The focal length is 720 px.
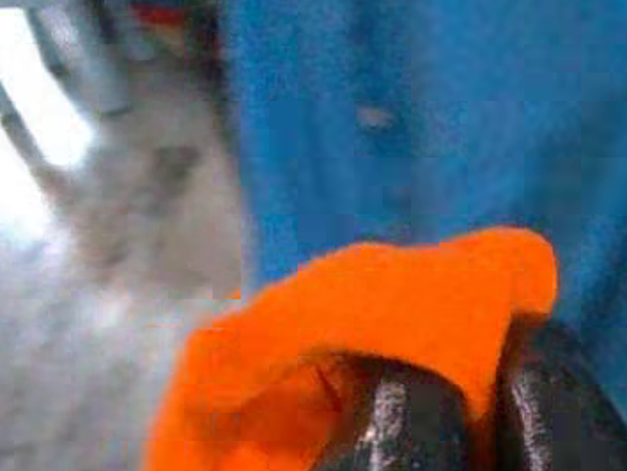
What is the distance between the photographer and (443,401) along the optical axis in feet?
0.218

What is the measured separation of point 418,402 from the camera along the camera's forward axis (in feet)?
0.216

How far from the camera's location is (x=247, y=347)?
0.291ft

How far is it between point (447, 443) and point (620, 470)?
0.051 feet

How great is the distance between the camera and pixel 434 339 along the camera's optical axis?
0.071 m

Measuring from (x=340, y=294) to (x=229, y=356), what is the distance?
0.022m

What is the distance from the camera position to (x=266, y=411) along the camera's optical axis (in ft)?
0.304

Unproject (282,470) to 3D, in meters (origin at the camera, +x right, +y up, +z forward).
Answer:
(-0.004, -0.032, 0.097)

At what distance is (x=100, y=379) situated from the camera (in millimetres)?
1074

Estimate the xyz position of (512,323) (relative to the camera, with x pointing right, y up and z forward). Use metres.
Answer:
(0.021, -0.009, 0.075)

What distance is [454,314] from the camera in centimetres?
7.3

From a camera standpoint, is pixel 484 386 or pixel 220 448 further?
pixel 220 448

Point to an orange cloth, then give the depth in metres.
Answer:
(325, 408), 0.087 metres

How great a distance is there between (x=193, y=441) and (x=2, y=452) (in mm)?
1017

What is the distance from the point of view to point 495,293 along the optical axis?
0.076m
